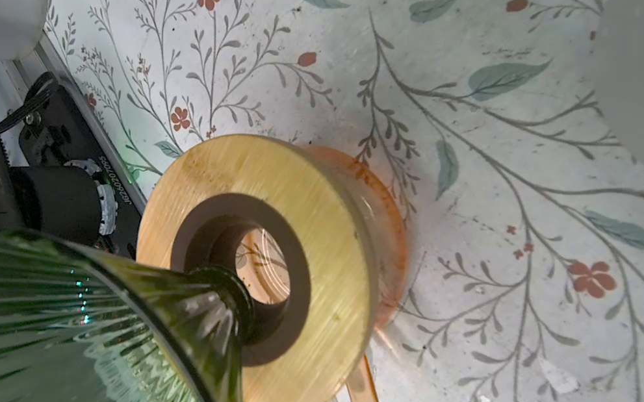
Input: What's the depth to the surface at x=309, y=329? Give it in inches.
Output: 5.9
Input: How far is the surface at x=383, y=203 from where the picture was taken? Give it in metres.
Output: 0.230
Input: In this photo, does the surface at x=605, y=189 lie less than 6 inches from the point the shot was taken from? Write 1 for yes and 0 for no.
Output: 0
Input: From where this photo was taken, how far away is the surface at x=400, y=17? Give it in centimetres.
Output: 22.9
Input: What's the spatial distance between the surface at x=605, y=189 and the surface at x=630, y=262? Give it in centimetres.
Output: 2.9
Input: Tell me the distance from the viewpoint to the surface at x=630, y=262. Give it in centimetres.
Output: 20.6
